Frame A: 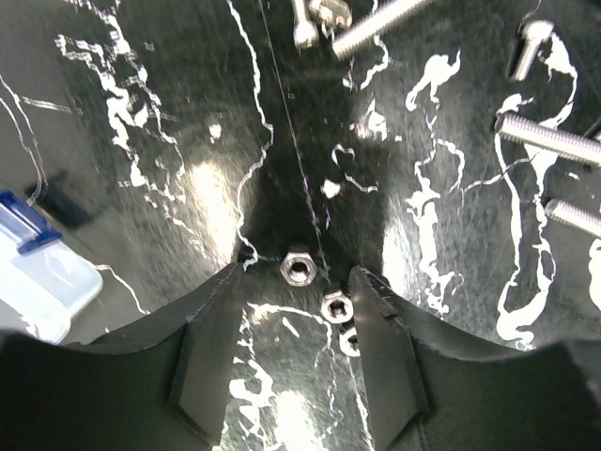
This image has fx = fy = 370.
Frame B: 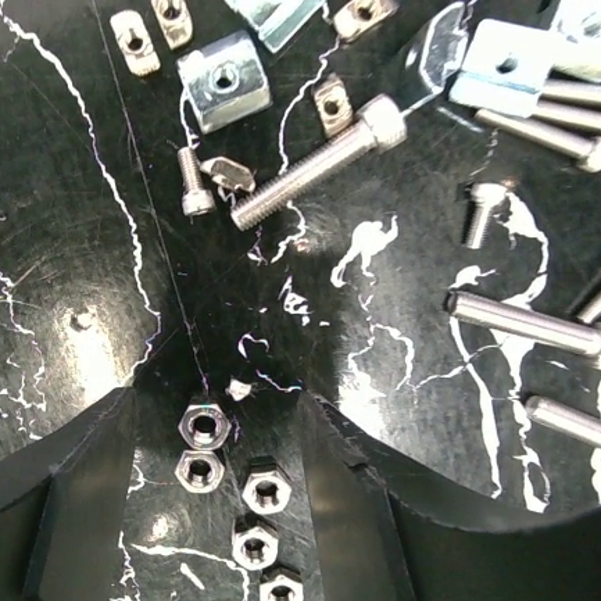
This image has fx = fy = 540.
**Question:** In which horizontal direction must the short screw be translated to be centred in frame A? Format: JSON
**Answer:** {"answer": "left"}

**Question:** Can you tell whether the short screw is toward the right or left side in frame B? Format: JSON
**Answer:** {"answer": "left"}

